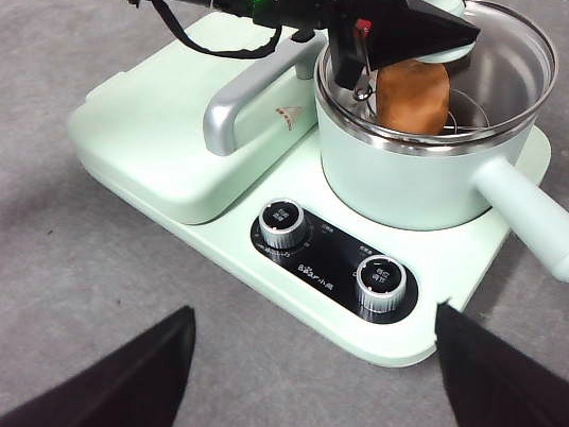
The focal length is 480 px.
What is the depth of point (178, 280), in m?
0.405
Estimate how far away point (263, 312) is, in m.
0.382
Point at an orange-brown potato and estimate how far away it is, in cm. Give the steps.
Position in the image: (413, 96)
Edges: (376, 93), (449, 99)
Size in pixels = sqrt((449 - 376)^2 + (99 - 93)^2) = 73 px
Actual size: about 5.2 cm
Depth = focal length * actual size / size in pixels = 480 * 5.2 / 73 = 34.2 cm
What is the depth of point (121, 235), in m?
0.437
